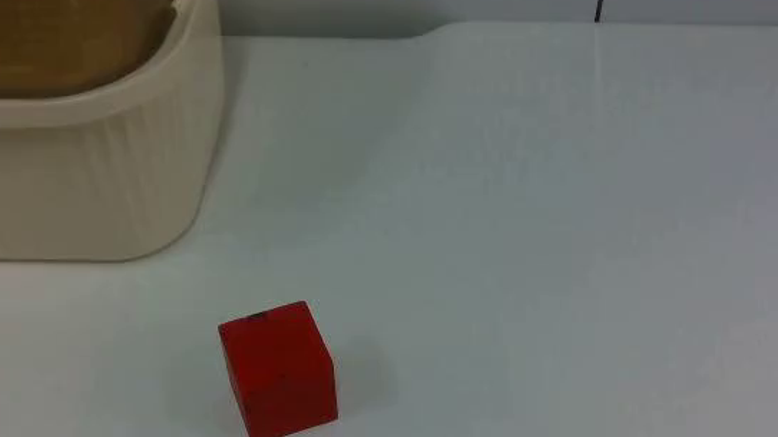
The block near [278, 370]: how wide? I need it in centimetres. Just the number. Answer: 5.0
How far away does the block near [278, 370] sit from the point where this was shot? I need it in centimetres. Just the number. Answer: 41.6
